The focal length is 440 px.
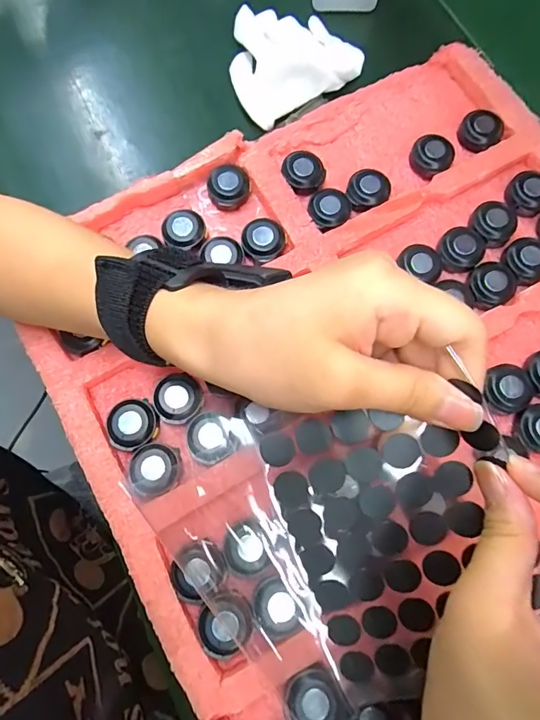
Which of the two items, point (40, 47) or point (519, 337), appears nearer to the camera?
point (519, 337)

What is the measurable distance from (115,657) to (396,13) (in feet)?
1.726

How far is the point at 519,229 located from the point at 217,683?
33.0 cm

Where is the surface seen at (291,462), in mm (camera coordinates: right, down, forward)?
(11, 54, 235)

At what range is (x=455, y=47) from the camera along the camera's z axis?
336 mm

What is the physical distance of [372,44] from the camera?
39.1 cm

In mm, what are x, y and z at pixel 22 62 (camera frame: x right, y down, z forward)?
(-247, -297, 442)

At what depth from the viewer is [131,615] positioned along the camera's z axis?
0.984 ft

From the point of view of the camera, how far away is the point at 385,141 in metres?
0.326

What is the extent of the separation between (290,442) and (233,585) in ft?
0.290

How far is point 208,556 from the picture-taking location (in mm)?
241

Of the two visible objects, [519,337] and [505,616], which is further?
[519,337]

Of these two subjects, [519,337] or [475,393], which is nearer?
[475,393]

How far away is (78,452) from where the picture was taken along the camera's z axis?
25.5cm

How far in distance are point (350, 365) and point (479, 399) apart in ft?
0.155

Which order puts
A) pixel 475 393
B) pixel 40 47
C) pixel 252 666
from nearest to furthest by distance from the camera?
pixel 475 393 → pixel 252 666 → pixel 40 47

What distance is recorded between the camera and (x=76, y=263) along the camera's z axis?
21.0 cm

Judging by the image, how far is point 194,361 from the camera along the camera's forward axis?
0.171 metres

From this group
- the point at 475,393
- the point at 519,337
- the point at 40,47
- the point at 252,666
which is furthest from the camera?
the point at 40,47

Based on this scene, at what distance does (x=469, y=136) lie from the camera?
0.318m

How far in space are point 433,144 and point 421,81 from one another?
0.067 meters

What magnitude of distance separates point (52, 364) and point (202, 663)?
0.188 m

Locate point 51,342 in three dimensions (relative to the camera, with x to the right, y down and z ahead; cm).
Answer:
(-13.7, -1.1, 27.7)
